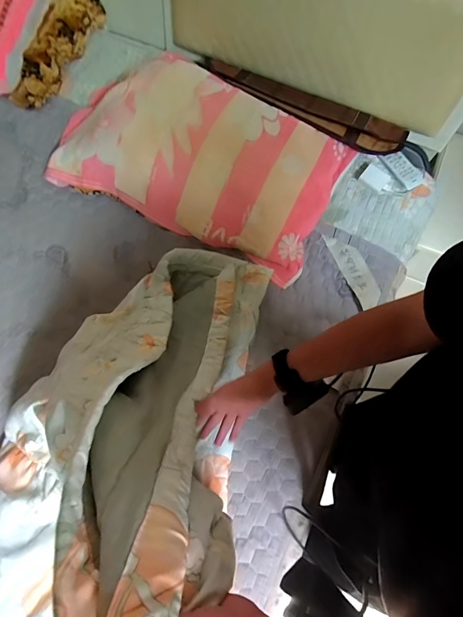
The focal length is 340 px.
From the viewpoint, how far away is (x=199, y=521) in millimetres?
287

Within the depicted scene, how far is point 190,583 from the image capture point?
0.23m

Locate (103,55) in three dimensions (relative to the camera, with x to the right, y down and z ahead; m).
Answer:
(-0.336, -0.666, 0.897)

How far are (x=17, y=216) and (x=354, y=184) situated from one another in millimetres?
787

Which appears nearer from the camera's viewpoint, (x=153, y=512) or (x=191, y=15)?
(x=153, y=512)

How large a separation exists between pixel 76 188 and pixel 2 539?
0.70m

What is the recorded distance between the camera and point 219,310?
669 millimetres

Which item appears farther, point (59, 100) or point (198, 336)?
point (59, 100)

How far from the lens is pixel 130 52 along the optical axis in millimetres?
887

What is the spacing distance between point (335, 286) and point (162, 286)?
1.217ft

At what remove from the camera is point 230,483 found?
2.123ft

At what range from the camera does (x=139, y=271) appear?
777mm

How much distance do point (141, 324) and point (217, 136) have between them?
45.9cm

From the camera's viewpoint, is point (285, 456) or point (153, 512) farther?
point (285, 456)

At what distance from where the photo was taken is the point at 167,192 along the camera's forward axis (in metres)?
0.76

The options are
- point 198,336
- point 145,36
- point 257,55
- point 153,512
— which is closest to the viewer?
point 153,512

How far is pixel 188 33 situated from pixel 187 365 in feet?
2.76

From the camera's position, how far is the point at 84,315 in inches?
28.89

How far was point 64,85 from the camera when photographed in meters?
0.88

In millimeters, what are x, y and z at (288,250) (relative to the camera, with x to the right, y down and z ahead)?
(125, -128, 743)

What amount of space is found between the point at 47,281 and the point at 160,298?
0.933 ft

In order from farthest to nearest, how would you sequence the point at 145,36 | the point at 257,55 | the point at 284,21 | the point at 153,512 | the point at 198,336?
the point at 145,36, the point at 257,55, the point at 284,21, the point at 198,336, the point at 153,512

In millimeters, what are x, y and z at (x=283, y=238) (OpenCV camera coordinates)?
(112, -151, 735)
